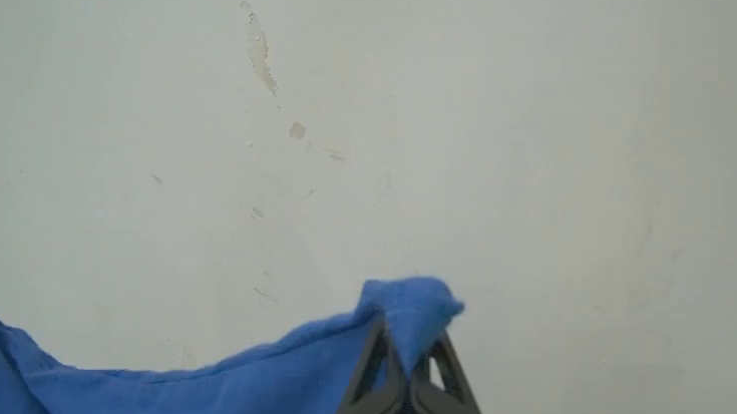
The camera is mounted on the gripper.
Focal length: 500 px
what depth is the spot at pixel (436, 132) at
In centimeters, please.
47.2
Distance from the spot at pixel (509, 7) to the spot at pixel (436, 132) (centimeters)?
12.2
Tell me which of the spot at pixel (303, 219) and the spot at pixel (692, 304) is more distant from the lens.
spot at pixel (303, 219)
